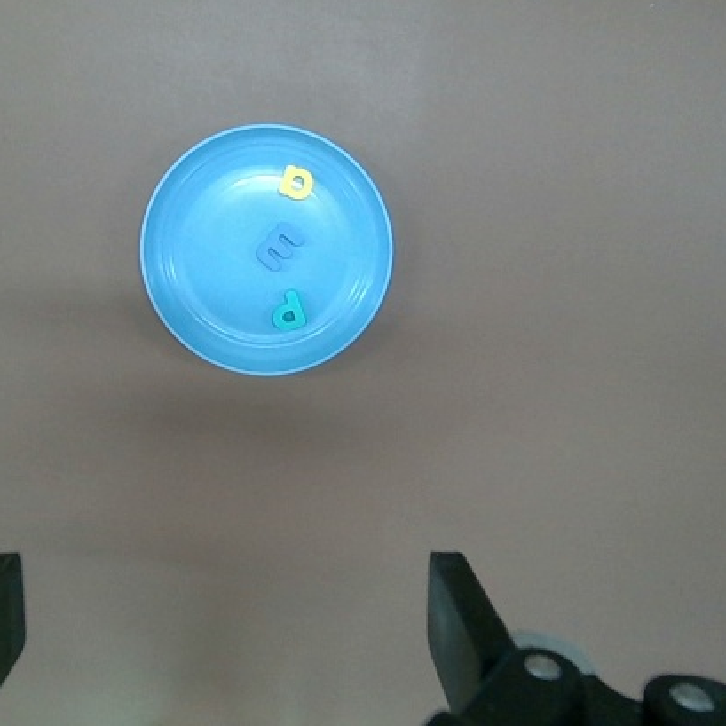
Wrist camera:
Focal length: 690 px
1. pointing at the blue plate at (x=213, y=212): required horizontal and vertical move
Approximately 3.7 centimeters to the left and 10.4 centimeters up.
2. In gripper-forward terms, how far away is the blue plate at (x=213, y=212) from the tips?
About 39.6 centimeters, forward only.
